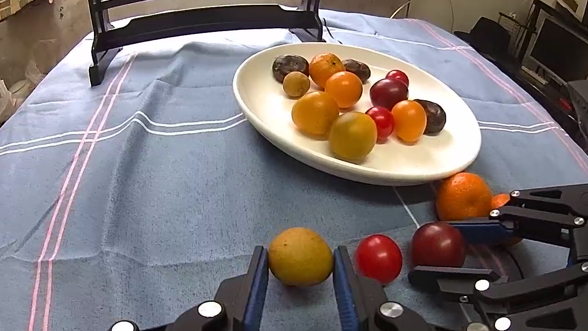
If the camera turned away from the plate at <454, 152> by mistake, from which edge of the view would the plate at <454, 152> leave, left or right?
right

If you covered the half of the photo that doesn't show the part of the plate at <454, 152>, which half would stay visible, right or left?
right

